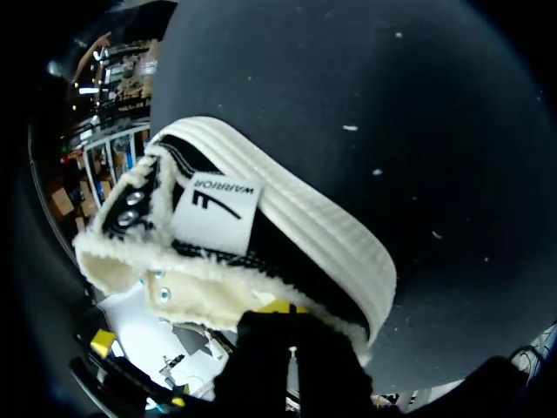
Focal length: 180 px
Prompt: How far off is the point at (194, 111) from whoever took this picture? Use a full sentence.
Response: The distance from the camera to the point at (194, 111) is 14.7 cm.

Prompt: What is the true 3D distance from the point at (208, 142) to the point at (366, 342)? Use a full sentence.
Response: Measured in 3D, the distance from the point at (208, 142) to the point at (366, 342) is 13.8 cm.

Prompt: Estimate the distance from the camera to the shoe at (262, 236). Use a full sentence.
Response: The z-distance from the camera to the shoe at (262, 236) is 7.3 cm.

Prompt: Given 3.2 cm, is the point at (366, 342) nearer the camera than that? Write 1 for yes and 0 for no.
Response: 0

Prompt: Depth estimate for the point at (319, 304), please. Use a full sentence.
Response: The estimated depth of the point at (319, 304) from the camera is 6.1 cm.

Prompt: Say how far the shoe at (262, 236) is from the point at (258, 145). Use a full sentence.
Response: Between the shoe at (262, 236) and the point at (258, 145), the distance is 6.8 cm.

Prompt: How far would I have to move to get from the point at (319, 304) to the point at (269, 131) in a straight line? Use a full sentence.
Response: The point at (319, 304) and the point at (269, 131) sit about 9.7 cm from each other.

